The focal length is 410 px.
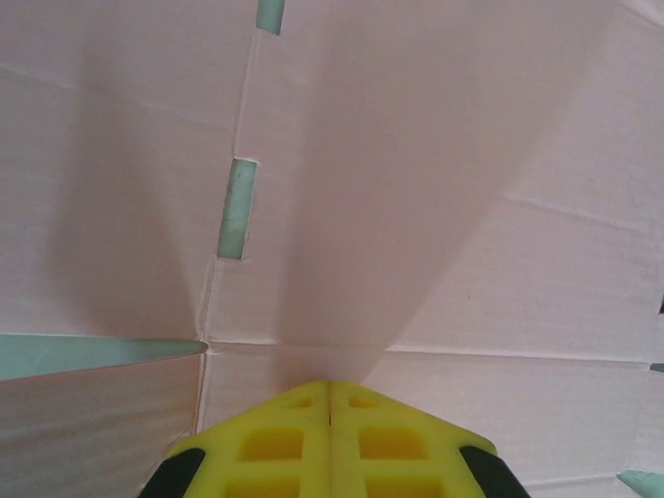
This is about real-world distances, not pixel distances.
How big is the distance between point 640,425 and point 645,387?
0.01m

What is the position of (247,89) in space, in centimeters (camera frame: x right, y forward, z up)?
(-1.5, 8.0, 3.2)

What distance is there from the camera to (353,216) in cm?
9.2

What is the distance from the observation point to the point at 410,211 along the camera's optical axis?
9.7 centimetres

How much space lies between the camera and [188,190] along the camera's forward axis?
78 millimetres

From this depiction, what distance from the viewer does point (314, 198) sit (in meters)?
0.09

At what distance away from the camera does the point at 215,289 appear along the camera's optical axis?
0.08 m

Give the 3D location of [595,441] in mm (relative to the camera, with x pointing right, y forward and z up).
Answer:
(90, 135, -64)

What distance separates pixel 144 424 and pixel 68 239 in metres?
0.04

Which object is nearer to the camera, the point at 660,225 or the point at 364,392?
the point at 364,392

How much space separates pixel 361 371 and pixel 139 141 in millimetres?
69

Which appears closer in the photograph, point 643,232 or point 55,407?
point 55,407

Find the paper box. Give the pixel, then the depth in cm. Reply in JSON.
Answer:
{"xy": [415, 208], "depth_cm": 9.7}

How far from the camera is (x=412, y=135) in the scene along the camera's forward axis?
94 mm

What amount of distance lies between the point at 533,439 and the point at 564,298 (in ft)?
0.15

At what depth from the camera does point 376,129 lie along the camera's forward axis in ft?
0.30

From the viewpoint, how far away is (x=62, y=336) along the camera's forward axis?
7.4 centimetres
